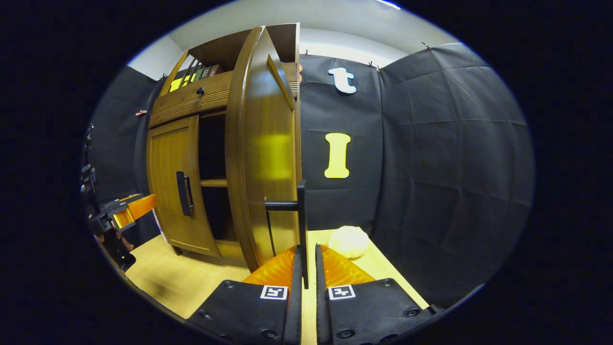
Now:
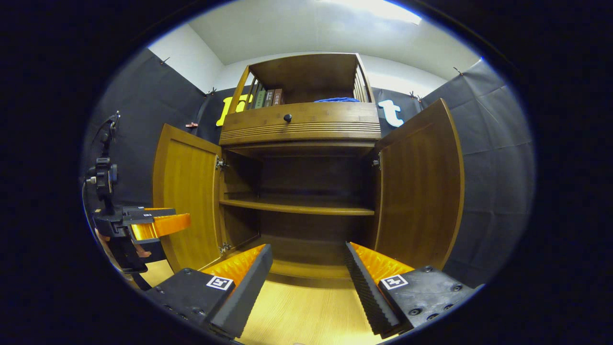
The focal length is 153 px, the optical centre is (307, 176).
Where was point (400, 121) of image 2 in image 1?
[352, 88]
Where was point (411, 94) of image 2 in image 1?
[369, 63]
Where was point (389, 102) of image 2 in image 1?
[341, 70]
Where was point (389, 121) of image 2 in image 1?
[339, 87]
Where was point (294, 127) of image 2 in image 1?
[206, 98]
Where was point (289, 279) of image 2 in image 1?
[232, 259]
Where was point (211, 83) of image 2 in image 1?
[162, 68]
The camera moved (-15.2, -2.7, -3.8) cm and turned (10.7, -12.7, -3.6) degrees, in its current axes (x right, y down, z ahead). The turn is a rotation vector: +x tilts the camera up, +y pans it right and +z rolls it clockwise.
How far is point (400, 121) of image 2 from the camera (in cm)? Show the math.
Same point in image 1: (352, 88)
Lens distortion: too large to triangulate
Depth ~ 94.3 cm
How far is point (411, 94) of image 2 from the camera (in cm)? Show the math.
Same point in image 1: (369, 63)
Lens distortion: too large to triangulate
Depth ~ 99.1 cm
